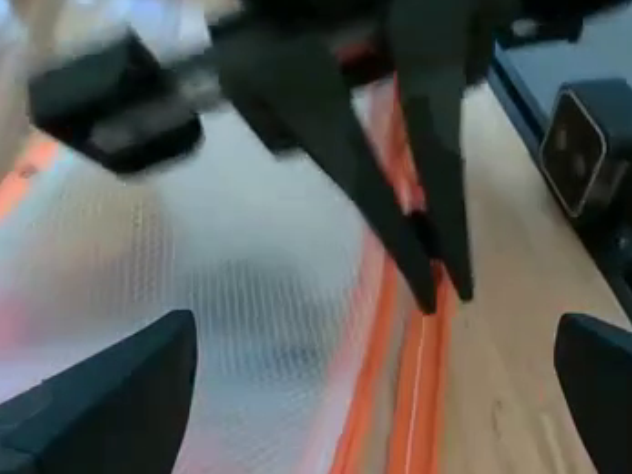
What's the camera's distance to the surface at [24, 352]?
about 25.2 centimeters
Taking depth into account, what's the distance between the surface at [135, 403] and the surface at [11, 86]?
about 39.8 centimeters
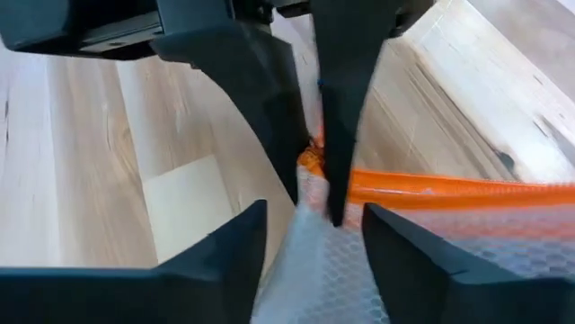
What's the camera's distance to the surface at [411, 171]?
about 14.2 centimeters
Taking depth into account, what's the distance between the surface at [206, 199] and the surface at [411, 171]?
about 10.3 centimeters
